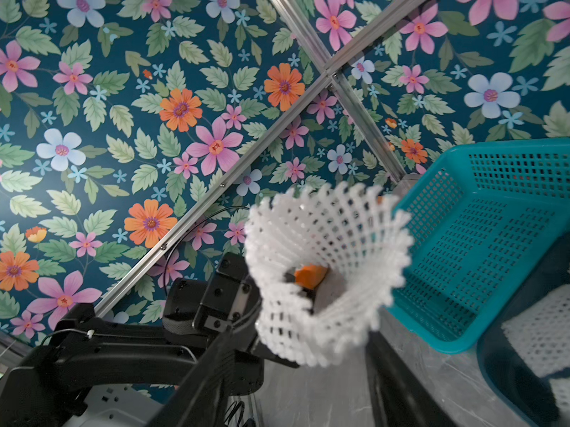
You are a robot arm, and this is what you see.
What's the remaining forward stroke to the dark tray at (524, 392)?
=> 4.1 inches
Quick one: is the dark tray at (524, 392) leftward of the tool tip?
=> no
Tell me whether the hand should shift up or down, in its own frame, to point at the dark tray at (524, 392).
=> down
